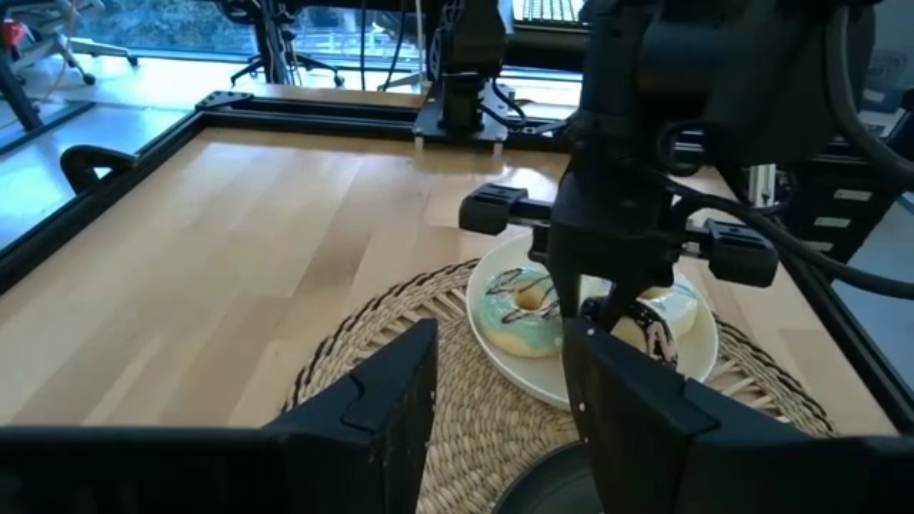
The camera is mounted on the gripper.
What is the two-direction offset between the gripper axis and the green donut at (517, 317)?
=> right by 3.1cm, then down by 10.1cm
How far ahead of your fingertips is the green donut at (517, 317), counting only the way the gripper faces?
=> 21.2cm
